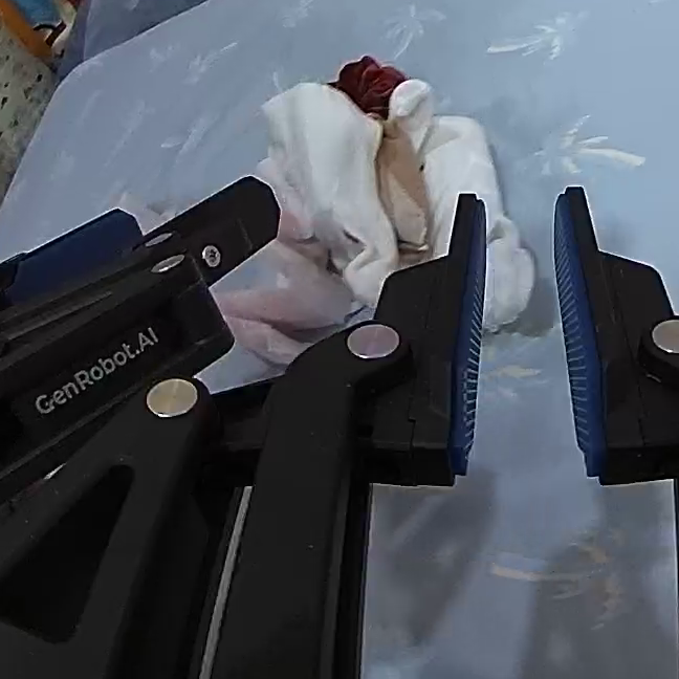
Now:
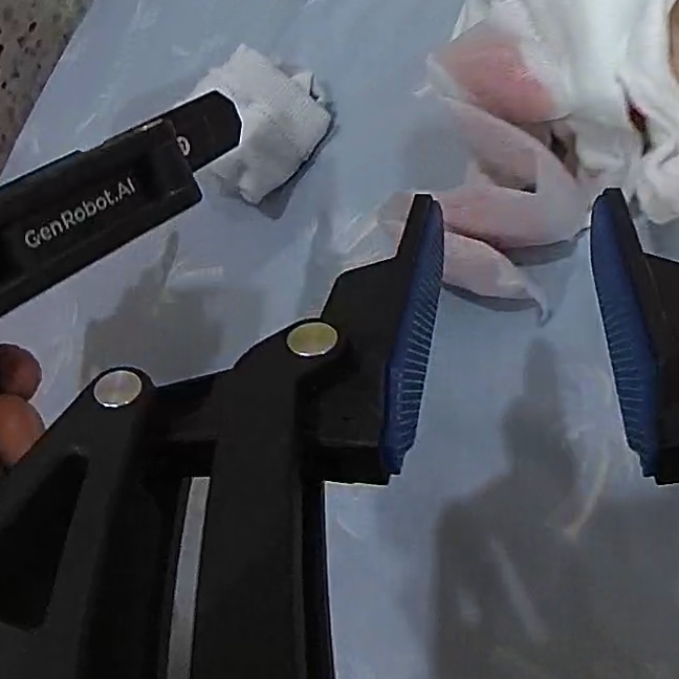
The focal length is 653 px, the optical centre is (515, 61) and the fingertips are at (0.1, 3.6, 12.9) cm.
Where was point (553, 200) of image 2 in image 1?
[311, 296]
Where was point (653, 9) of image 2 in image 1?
[358, 158]
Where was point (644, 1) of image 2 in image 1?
[351, 153]
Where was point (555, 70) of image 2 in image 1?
[300, 206]
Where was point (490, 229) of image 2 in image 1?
[274, 316]
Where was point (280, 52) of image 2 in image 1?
[159, 193]
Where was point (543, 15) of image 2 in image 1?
[292, 167]
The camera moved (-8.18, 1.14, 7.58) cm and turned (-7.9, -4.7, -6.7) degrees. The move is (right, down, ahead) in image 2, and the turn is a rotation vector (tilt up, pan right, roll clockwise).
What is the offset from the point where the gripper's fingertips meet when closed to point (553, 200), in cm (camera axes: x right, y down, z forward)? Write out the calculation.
Same point in image 1: (311, 296)
Lens distortion: too large to triangulate
Estimated depth: about 18.9 cm
Right of the camera = (x - centre x) * depth / focal length = (553 - 515) * 18.9 / 653 = 1.1 cm
Down from the camera = (y - centre y) * depth / focal length = (200 - 61) * 18.9 / 653 = 4.0 cm
From the fingertips = (right, down, depth) - fingertips = (1.1, 4.0, 18.9) - (0.1, 3.6, 12.9) = (1.0, 0.4, 6.0) cm
Would closing now pinch that exact spot? no
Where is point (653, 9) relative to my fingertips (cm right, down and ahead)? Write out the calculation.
Same point in image 1: (358, 158)
Lens distortion: small
Without the rotation = (358, 158) rotated by (7.9, 4.7, 6.7) degrees = (410, 51)
Disparity in x = 410 - 653 = -243 px
Pixels from centre = 410 - 515 = -105 px
Depth = (focal length * move right - pixels from centre * move ahead) / disparity = (653 * (-8.18) - (-105) * 7.58) / (-243) = (-5341.54 - (-795.9)) / (-243) = -4545.64 / (-243) = 18.7 cm
Right of the camera = (x - centre x) * depth / focal length = (653 - 515) * 18.7 / 653 = 4.0 cm
Down from the camera = (y - centre y) * depth / focal length = (9 - 61) * 18.7 / 653 = -1.5 cm
From the fingertips = (right, down, depth) - fingertips = (4.0, -1.5, 18.7) - (0.1, 3.6, 12.9) = (3.9, -5.1, 5.8) cm
Would closing now pinch that exact spot? no
